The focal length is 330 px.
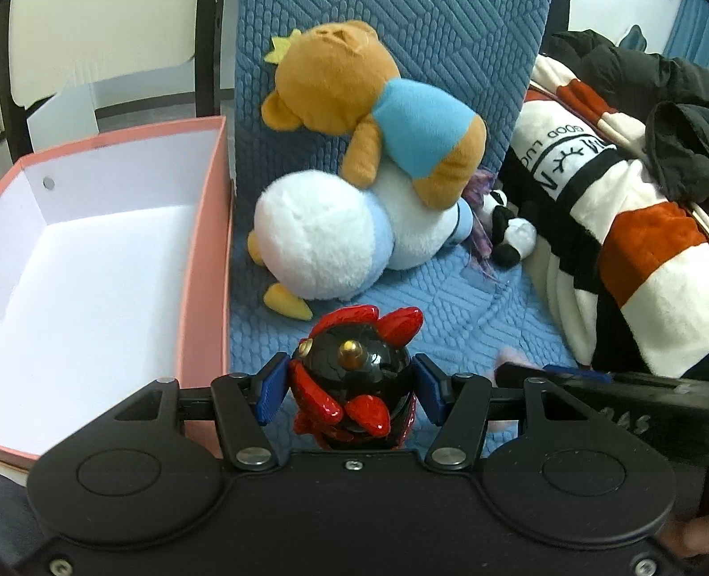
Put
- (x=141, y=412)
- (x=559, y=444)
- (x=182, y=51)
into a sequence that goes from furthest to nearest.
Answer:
1. (x=182, y=51)
2. (x=141, y=412)
3. (x=559, y=444)

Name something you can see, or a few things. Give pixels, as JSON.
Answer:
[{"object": "blue cushion", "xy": [448, 306]}]

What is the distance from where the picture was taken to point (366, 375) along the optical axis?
0.405 ft

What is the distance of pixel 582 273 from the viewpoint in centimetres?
30.1

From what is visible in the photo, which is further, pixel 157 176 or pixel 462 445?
pixel 157 176

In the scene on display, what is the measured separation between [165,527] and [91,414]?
26.4cm

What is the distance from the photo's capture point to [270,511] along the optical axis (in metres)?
0.046

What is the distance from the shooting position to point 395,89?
8.95 inches

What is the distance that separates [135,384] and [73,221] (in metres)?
0.290

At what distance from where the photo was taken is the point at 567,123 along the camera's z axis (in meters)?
0.349

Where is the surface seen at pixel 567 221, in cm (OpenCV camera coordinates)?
(24.0, -7.5, 31.5)

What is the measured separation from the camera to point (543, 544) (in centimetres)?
3.4

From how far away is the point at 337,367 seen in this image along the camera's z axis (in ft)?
0.411

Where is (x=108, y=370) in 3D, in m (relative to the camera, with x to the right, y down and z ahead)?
(-0.221, 0.074, 0.231)

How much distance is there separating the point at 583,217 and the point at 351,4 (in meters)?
0.328

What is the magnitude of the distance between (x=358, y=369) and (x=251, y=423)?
5.6 cm

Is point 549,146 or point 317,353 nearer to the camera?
point 317,353

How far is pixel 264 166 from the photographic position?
35.3 cm
